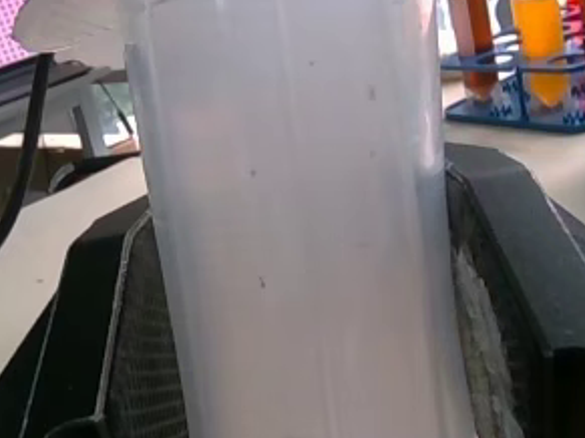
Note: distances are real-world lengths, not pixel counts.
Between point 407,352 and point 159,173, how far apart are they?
0.102 feet

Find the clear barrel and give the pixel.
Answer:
[302, 264]

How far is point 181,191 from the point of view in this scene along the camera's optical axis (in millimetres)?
81

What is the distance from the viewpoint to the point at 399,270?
80 millimetres

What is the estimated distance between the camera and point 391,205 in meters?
0.079

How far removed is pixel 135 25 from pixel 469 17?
0.560 meters

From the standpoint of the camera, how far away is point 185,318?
0.084 meters

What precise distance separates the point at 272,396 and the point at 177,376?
1.2 centimetres

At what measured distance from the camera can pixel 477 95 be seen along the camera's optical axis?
62.0 cm

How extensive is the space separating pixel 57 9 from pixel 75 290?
0.030 m

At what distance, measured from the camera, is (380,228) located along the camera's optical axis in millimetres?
78

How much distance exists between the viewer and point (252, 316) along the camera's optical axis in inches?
3.15

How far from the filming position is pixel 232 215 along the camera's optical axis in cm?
7.9

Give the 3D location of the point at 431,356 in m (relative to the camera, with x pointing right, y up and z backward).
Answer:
(0.014, -0.014, -0.084)

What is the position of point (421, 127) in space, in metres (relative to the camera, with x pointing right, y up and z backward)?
(0.013, 0.009, -0.081)
